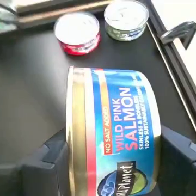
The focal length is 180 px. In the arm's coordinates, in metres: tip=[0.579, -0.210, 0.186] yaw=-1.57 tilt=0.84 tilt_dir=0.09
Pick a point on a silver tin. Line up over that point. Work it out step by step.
Silver tin: pixel (126, 20)
Going straight down, the gripper lands at: (113, 128)
Error right in the picture ≈ 0.034 m
Error up in the picture ≈ 0.261 m
Picture right, in the arm's axes = (cos(yaw), sin(yaw)) = (cos(-1.57), sin(-1.57)) = (0.001, -1.000)
Picture up, in the arm's axes = (-sin(yaw), cos(yaw)) = (1.000, 0.001)
Move = error right × picture right + error up × picture up = 0.034 × (0.001, -1.000) + 0.261 × (1.000, 0.001) = (0.261, -0.034) m
Goal = tip + move = (0.579, -0.210) + (0.261, -0.034) = (0.840, -0.244) m
Length of the move = √(0.261² + (-0.034)²) = 0.263 m
Lined up before moving (within 0.02 m)? 0.263 ≥ 0.02, so no
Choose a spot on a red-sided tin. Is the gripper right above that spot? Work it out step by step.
Red-sided tin: pixel (78, 32)
Going straight down, the gripper lands at: (113, 128)
Error right in the picture ≈ -0.059 m
Error up in the picture ≈ 0.232 m
Picture right, in the arm's axes = (cos(yaw), sin(yaw)) = (cos(-1.57), sin(-1.57)) = (0.001, -1.000)
Picture up, in the arm's axes = (-sin(yaw), cos(yaw)) = (1.000, 0.001)
Move = error right × picture right + error up × picture up = -0.059 × (0.001, -1.000) + 0.232 × (1.000, 0.001) = (0.232, 0.059) m
Goal = tip + move = (0.579, -0.210) + (0.232, 0.059) = (0.811, -0.151) m
Length of the move = √(0.232² + 0.059²) = 0.239 m
Lined up (within 0.02 m)? 0.239 ≥ 0.02, so no
